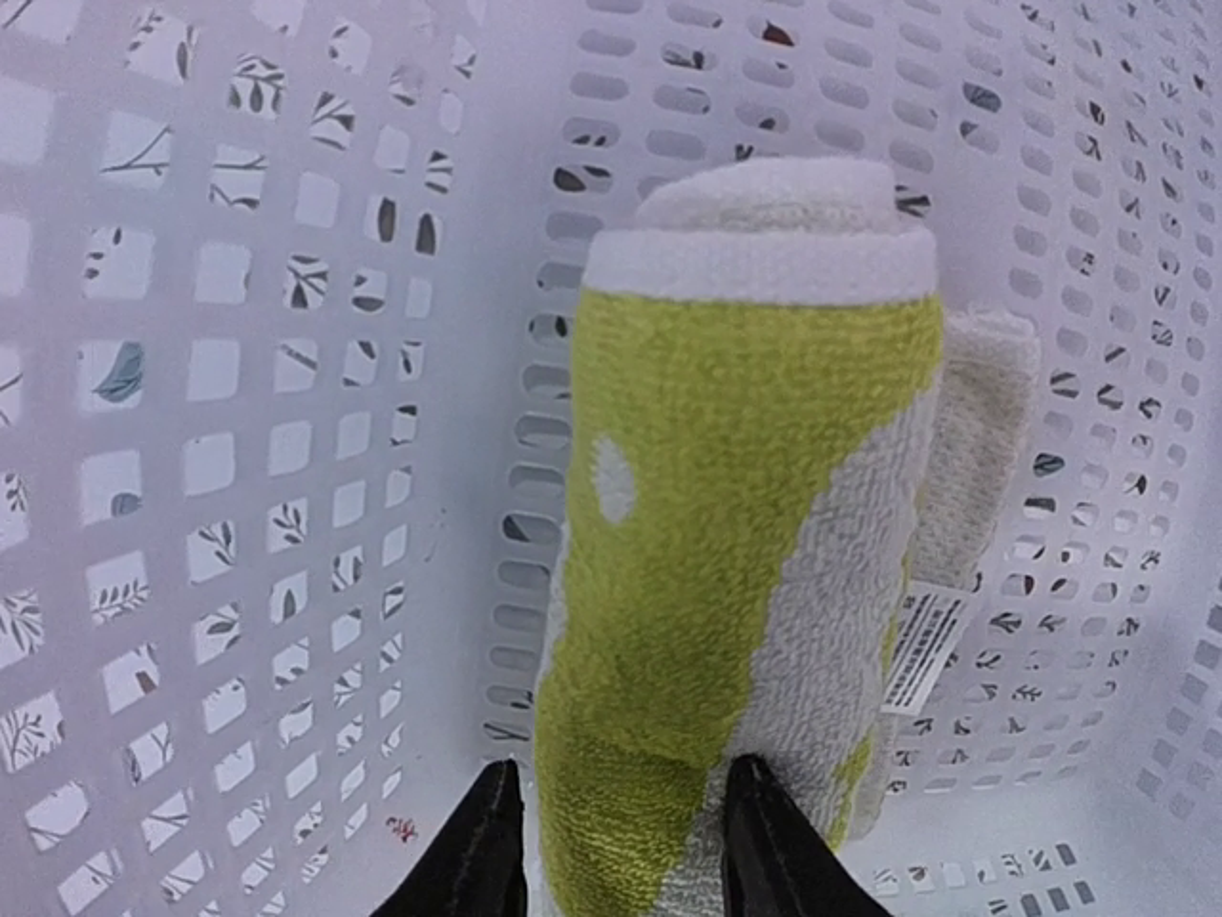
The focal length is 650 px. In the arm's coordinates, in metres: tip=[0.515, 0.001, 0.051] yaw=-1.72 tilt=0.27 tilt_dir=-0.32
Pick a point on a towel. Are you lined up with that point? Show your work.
Towel: at (757, 339)
Going straight down, the gripper lands at: (623, 786)
Offset right in the image ≈ 0.016 m
Offset up in the image ≈ 0.067 m
Image right, in the arm's axes = (cos(yaw), sin(yaw)) = (cos(-1.72), sin(-1.72)) = (-0.149, -0.989)
Image up, in the arm's axes = (-sin(yaw), cos(yaw)) = (0.989, -0.149)
Move = offset right * image right + offset up * image up = 0.016 * (-0.149, -0.989) + 0.067 * (0.989, -0.149) = (0.064, -0.026) m
New position = tip + move = (0.515, 0.001) + (0.064, -0.026) = (0.579, -0.025) m
Length of the move = sqrt(0.064^2 + (-0.026)^2) = 0.069 m
Lined up (within 0.02 m)? 0.069 >= 0.02, so no
